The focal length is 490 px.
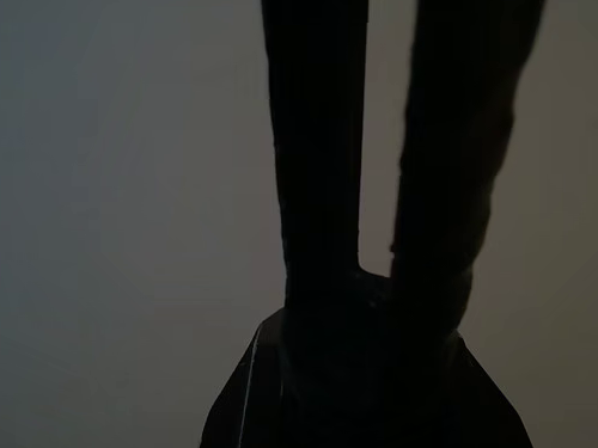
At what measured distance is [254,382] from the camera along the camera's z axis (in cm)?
7.2

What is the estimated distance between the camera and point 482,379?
0.072 metres

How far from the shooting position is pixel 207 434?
2.69 inches

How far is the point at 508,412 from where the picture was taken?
68 millimetres
